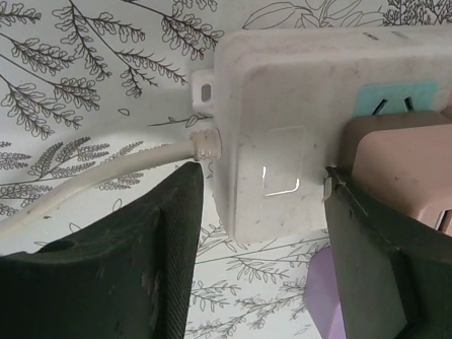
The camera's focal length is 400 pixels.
**Which direction should the gripper move sideways to line up with the plug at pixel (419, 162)?**
Right.

**To get to the plug in this view, which way must the socket strip slide, left or right?**
Right.

**Compared with the socket strip, is the plug down or up in the picture?**
Down.

